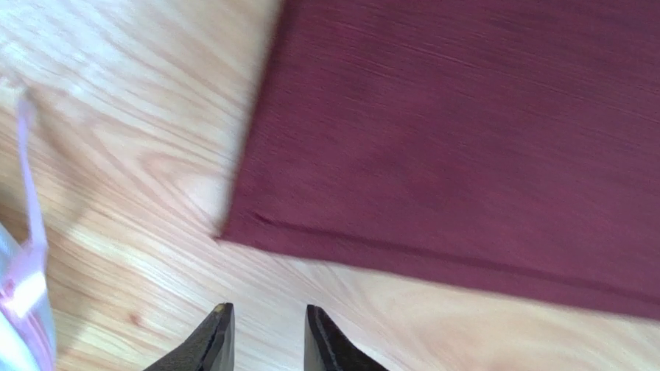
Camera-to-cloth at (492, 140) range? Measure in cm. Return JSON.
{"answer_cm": 17}
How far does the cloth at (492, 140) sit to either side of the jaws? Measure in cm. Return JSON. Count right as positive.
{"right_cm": 8}
